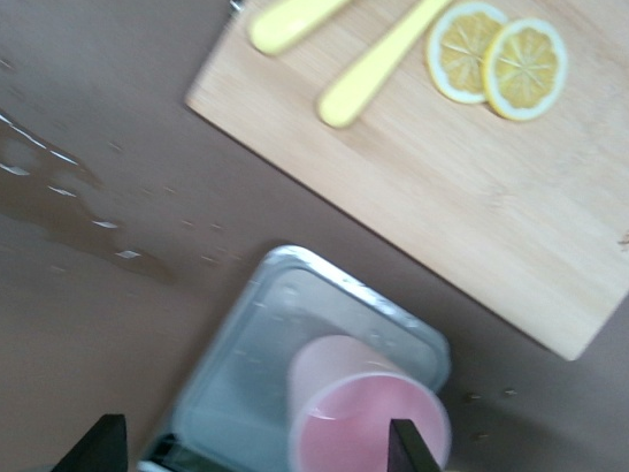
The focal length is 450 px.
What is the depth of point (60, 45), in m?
0.270
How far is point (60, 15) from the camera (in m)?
0.266
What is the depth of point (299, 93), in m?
0.272
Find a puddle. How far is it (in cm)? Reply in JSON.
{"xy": [25, 176], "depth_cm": 28.5}
